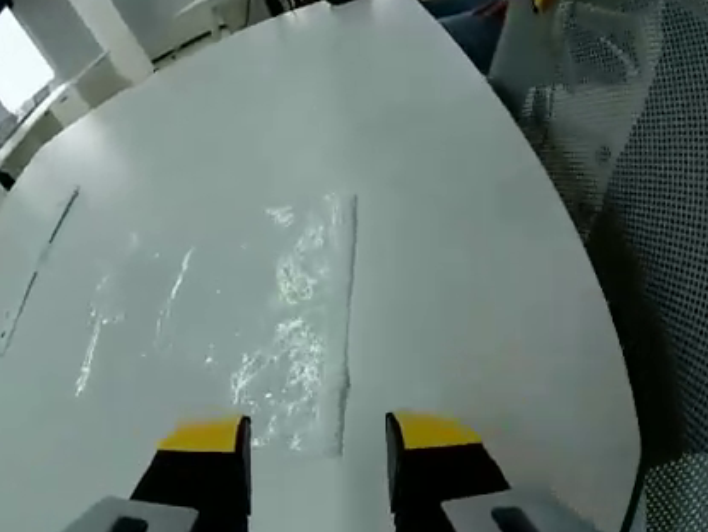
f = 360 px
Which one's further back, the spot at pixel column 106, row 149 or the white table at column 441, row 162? The spot at pixel column 106, row 149.
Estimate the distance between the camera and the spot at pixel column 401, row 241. ~8.8 inches.
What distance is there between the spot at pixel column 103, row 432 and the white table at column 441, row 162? ~12.6 inches.
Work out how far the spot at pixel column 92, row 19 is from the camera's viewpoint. ~98.7 inches.
